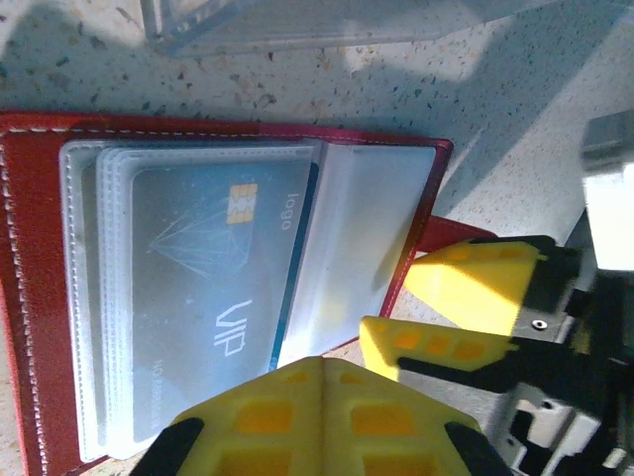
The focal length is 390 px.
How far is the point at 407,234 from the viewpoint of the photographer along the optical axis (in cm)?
17.7

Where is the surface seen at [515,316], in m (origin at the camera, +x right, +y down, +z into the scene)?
(0.090, 0.036, 0.174)

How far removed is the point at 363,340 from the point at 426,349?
3.5 cm

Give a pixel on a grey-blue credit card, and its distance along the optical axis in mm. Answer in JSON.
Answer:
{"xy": [207, 278], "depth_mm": 105}

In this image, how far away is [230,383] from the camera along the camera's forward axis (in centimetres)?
13.4

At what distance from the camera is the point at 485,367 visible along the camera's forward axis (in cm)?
12.0

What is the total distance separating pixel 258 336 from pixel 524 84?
0.642 feet

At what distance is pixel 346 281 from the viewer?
6.31 inches

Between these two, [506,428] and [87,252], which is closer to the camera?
[87,252]

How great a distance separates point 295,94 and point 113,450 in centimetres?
12.0

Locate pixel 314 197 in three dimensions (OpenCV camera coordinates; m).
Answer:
(-0.001, -0.013, 0.124)

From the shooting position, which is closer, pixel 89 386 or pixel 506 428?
pixel 89 386

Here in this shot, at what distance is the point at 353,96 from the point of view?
126mm

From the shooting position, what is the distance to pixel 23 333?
0.273 feet

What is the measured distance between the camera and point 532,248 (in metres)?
0.169

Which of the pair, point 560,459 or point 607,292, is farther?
point 607,292

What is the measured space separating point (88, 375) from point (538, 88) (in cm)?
26.0

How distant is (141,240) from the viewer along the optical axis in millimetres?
87
